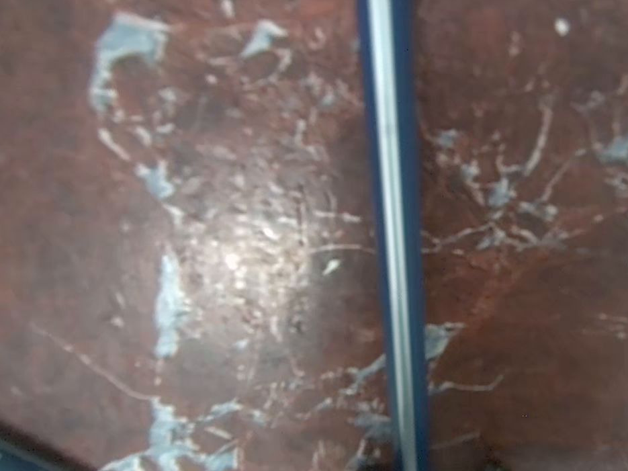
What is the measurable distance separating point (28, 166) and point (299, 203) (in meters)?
0.044

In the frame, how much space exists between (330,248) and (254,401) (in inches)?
1.40

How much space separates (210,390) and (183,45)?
59mm

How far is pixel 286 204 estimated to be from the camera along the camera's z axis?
78mm

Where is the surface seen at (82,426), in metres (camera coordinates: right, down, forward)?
(-0.045, 0.037, 0.108)

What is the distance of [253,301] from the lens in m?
0.086

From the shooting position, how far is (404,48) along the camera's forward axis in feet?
0.206

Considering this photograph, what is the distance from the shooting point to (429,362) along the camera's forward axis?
0.083 metres

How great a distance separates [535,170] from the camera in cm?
6.5

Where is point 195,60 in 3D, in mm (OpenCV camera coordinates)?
(-16, -24, 73)

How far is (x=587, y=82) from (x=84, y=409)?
109mm

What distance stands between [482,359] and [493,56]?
5.0 cm

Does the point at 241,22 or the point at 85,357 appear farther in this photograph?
the point at 85,357

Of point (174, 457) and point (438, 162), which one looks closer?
point (438, 162)

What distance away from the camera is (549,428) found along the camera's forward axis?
0.268ft

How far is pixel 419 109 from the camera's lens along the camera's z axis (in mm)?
67

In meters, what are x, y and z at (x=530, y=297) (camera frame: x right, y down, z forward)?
(0.038, 0.010, 0.073)

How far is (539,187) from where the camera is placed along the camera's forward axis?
2.59 inches

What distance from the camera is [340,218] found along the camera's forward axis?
76 mm

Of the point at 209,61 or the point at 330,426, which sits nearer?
the point at 209,61

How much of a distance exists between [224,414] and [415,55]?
0.242 feet
